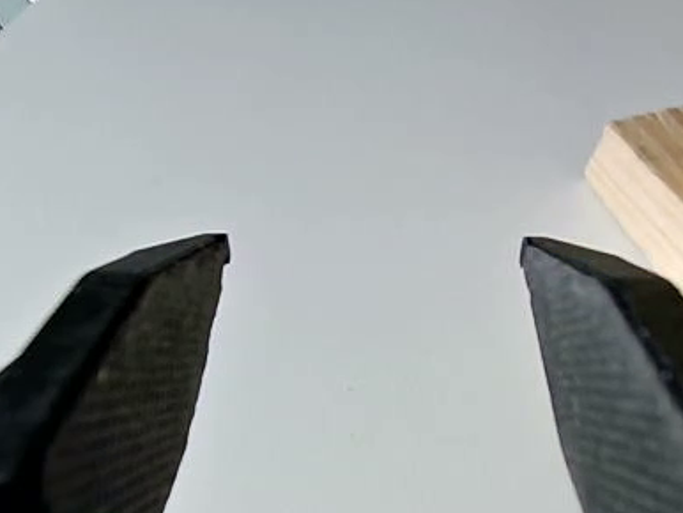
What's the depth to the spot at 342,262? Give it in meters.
The camera is 0.193 m from the spot at 342,262.

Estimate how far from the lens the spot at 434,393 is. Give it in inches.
I'd say 6.2 in.

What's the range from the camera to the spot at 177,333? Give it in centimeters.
Looks like 8.1 cm.

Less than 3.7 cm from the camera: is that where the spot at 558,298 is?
no

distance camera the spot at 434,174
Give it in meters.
Estimated at 0.213 m.

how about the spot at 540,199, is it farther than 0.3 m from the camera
no

